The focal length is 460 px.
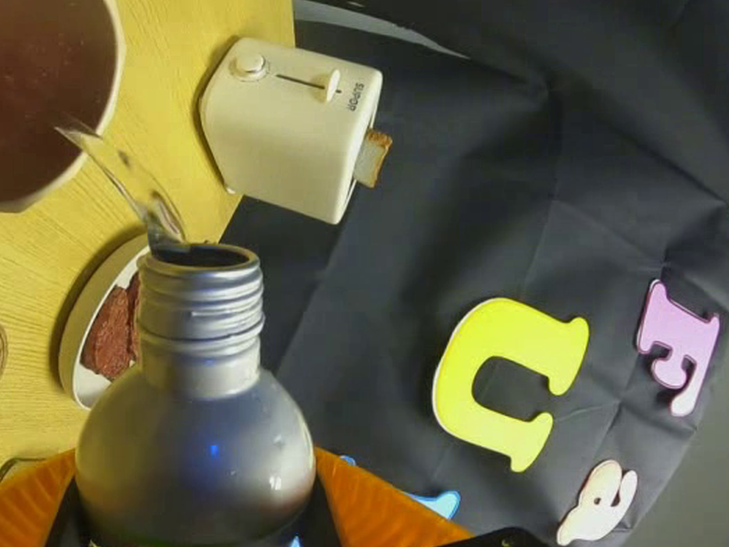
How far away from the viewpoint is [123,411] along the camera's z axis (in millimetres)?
88

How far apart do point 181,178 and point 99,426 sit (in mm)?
366

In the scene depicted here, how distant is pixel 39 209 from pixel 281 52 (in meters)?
0.278

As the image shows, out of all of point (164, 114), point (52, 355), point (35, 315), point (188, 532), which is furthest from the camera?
point (164, 114)

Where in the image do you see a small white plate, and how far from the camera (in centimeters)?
(71, 369), 27.6 centimeters

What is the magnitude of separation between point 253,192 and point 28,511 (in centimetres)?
46.1

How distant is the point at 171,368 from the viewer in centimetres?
8.8

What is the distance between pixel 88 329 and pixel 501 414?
0.699 metres

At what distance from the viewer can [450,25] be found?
0.823m

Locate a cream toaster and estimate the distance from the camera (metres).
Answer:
(290, 124), 0.373 metres

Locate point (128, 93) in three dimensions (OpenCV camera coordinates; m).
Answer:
(-0.155, -0.149, 0.266)

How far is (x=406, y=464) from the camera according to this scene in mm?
700

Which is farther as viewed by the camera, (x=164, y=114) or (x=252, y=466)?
(x=164, y=114)

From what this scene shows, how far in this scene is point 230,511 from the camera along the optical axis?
0.087 metres

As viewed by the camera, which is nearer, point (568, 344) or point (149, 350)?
point (149, 350)

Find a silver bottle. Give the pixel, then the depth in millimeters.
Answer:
[195, 437], 87 millimeters

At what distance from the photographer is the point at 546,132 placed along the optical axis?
91.5cm

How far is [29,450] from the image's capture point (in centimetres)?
28.4

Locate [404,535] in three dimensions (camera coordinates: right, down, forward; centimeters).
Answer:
(1.6, 7.0, 9.4)

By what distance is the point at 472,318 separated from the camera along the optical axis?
77.7 centimetres

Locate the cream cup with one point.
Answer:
[11,82]
